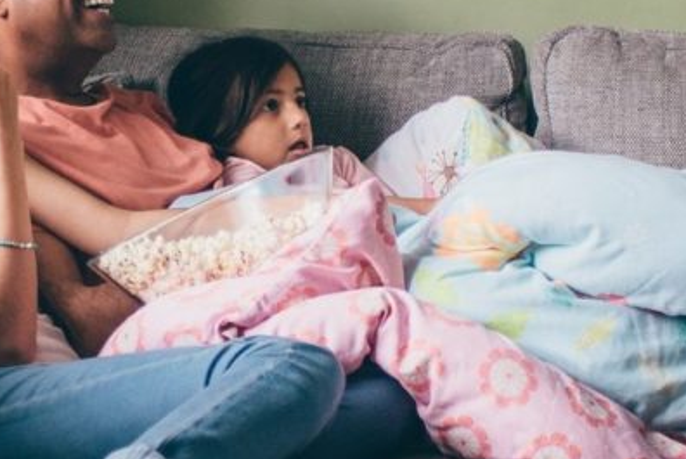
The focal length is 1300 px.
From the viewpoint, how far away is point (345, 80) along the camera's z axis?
2149 mm

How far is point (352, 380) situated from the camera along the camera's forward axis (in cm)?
134

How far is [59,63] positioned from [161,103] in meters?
0.19

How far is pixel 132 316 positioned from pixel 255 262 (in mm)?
156

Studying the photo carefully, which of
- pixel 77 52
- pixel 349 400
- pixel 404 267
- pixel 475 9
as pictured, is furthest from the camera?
pixel 475 9

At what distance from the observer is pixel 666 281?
137 cm

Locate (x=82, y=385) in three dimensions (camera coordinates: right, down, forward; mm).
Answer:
(-256, 153, 1283)

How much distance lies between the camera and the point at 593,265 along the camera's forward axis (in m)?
1.42

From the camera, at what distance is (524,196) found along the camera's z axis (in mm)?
1483

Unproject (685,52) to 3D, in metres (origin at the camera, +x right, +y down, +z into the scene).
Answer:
(0.56, -0.29, 2.11)

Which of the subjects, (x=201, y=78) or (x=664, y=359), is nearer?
(x=664, y=359)

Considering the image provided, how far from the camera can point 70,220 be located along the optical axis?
1660mm

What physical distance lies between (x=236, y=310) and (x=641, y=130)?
35.2 inches

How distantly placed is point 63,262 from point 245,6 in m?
1.01

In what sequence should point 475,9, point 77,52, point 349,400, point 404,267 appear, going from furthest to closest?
1. point 475,9
2. point 77,52
3. point 404,267
4. point 349,400

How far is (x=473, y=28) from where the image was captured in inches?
98.3

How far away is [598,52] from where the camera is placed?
83.3 inches

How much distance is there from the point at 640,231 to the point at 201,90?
839mm

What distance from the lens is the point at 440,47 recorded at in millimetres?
2184

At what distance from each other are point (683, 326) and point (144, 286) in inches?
24.8

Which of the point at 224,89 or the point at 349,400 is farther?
the point at 224,89

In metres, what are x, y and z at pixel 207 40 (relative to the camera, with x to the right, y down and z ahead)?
(-0.23, -0.31, 2.17)

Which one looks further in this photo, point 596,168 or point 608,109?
point 608,109
